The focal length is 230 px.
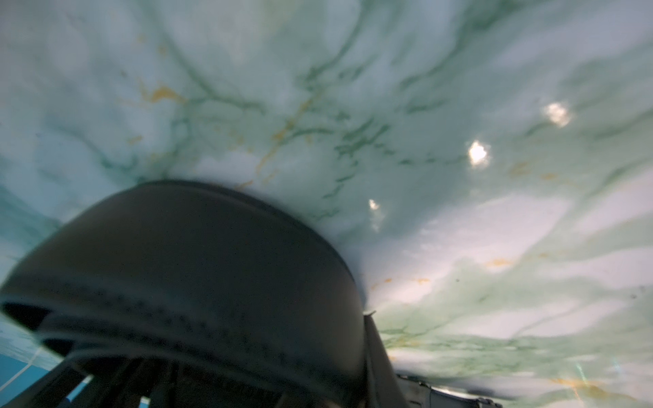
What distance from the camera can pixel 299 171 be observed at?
6.3 cm

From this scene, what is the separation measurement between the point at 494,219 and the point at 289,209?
5.8cm

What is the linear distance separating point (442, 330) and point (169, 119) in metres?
0.123

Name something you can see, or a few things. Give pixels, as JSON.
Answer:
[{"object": "belt", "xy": [198, 254]}]

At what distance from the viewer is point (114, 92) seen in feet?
0.189

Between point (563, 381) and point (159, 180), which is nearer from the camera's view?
point (159, 180)

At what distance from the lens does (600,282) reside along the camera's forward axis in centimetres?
7.0

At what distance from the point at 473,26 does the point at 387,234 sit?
5.0 cm

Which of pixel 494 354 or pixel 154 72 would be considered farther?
pixel 494 354

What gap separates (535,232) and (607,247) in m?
0.020

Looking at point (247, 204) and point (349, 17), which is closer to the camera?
point (349, 17)

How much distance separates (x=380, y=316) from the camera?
101 millimetres

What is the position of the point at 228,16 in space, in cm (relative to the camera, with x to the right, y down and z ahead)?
(-2.1, -3.3, 4.4)

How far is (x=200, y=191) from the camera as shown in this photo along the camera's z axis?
0.065m

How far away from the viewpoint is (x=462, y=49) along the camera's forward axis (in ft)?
0.136

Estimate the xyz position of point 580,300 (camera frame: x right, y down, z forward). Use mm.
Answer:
(80, 32, 76)

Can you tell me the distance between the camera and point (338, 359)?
0.194 ft

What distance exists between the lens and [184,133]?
61 mm
